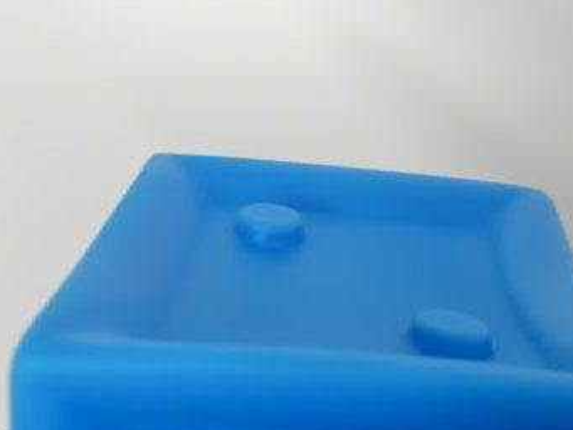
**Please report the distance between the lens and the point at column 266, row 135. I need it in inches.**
~10 in

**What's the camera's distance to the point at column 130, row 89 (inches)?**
~10 in

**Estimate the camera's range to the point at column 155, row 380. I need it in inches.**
~3 in

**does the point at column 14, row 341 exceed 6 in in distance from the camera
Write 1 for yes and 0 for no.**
1

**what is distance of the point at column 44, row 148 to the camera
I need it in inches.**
~10 in

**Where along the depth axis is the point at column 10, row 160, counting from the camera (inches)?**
~10 in

